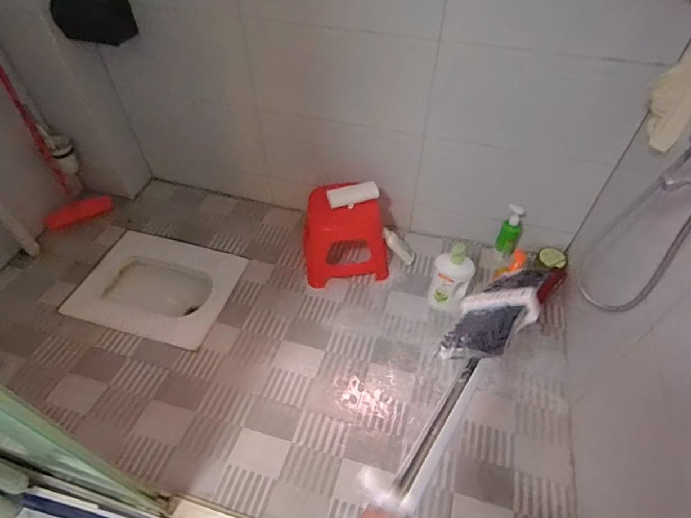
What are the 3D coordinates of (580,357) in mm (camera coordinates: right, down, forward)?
(649, 272, 1161)

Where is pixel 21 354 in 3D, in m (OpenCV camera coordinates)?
(-1.037, 0.305, 1.349)

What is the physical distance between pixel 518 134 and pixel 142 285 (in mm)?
1525

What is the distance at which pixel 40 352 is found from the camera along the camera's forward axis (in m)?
1.36

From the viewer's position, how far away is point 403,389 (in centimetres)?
128.4

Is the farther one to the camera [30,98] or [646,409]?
[30,98]

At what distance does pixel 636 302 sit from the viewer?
3.146 ft

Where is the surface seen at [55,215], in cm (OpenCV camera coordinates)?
(-115.7, -17.2, 167.9)

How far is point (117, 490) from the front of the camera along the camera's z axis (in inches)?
40.68

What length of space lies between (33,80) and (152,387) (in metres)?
1.16

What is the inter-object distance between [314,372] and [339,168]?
2.815ft

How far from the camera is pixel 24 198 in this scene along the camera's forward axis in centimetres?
157.3

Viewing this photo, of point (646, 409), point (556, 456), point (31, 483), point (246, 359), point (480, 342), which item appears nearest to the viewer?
point (480, 342)

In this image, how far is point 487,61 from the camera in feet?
4.84

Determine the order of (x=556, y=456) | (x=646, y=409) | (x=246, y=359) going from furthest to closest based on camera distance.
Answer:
(x=246, y=359) → (x=556, y=456) → (x=646, y=409)

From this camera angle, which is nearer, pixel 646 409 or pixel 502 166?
pixel 646 409

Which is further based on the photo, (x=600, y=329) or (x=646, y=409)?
(x=600, y=329)

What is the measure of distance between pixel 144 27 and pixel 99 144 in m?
0.52

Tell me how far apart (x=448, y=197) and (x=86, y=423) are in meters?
1.46

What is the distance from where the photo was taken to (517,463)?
3.871 ft

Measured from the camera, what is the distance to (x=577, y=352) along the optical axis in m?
1.19

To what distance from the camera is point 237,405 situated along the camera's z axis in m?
1.25

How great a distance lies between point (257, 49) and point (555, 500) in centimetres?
160.0
